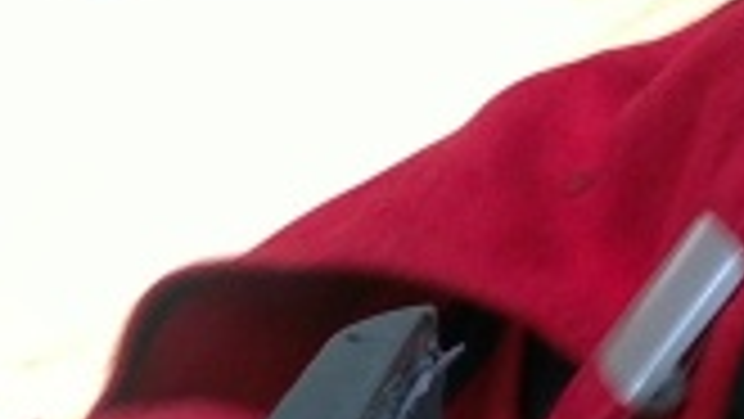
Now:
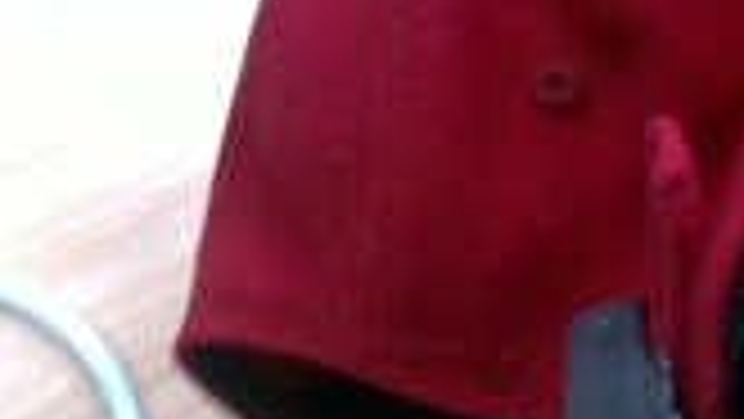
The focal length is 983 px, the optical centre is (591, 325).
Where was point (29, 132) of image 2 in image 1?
out of view
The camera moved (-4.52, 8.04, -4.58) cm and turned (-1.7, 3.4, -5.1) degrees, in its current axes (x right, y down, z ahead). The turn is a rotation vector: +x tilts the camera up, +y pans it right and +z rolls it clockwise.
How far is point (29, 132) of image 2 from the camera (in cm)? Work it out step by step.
In image 1: out of view, so can't triangulate
Estimated depth ≈ 25.2 cm
